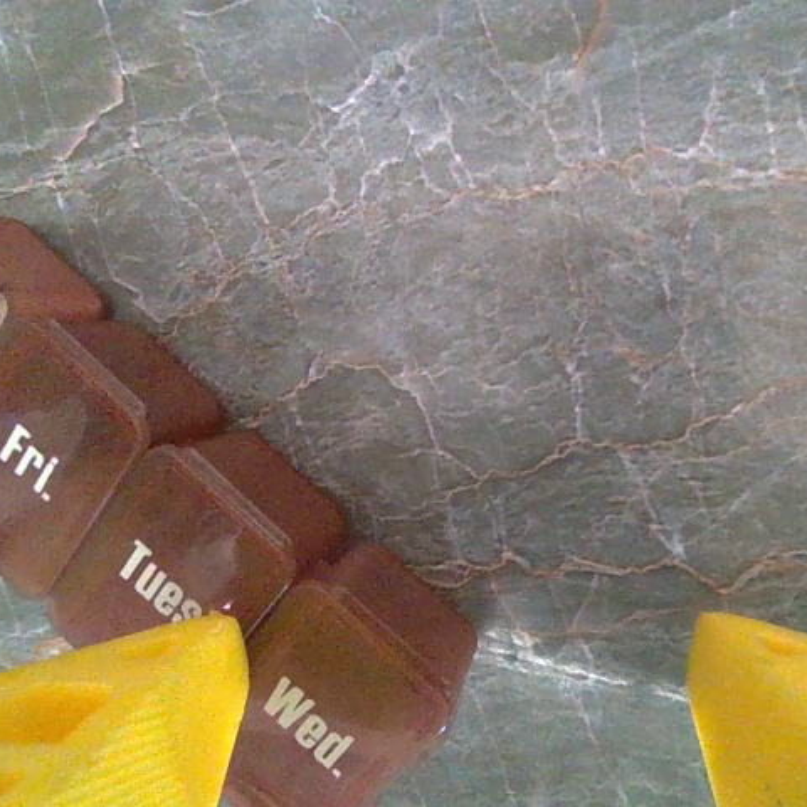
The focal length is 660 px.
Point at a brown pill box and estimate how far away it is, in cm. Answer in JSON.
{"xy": [362, 656], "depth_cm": 9.1}
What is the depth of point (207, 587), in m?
0.094
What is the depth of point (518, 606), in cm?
10.7
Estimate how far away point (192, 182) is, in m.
0.110
